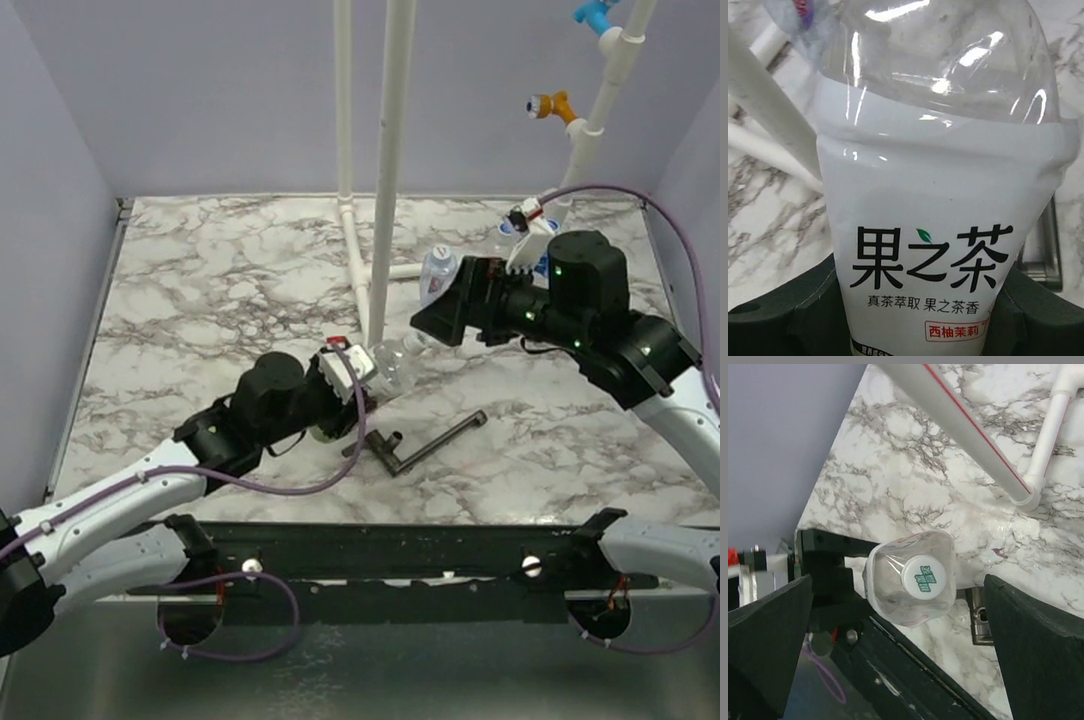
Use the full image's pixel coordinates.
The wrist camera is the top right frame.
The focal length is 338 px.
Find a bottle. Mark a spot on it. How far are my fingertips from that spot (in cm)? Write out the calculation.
Where the fingertips would meet: pixel (919, 245), depth ≈ 14.9 cm
Bottle: pixel (941, 190), depth ≈ 7.6 cm
Forward = object depth − fingertip depth = 7.6 − 14.9 = -7.3 cm
Right of the fingertips ≈ 0.8 cm
Down from the fingertips ≈ -2.2 cm
Total distance = √(forward² + right² + down²) = √((-7.3)² + 0.8² + (-2.2)²) = 7.7 cm
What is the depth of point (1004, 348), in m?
0.078
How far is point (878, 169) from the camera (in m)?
0.075
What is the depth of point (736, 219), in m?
0.355
